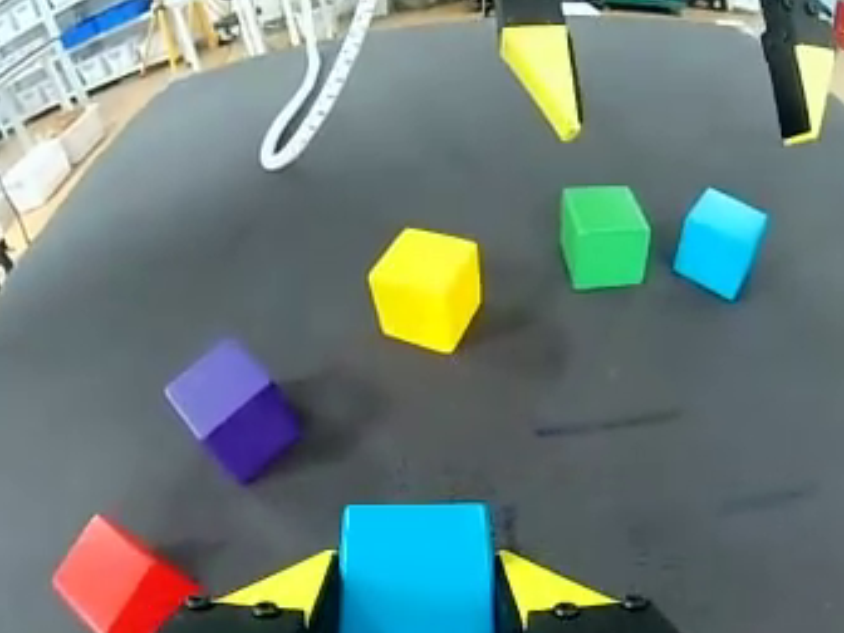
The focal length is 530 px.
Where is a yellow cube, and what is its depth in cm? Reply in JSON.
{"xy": [428, 272], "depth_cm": 18.2}
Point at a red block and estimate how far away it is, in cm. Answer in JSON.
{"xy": [109, 578], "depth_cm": 12.1}
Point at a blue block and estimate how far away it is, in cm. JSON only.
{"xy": [415, 561], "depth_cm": 9.6}
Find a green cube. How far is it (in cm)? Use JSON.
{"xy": [601, 219], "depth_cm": 19.2}
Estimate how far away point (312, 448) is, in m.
0.178
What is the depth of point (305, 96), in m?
0.374
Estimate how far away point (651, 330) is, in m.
0.192
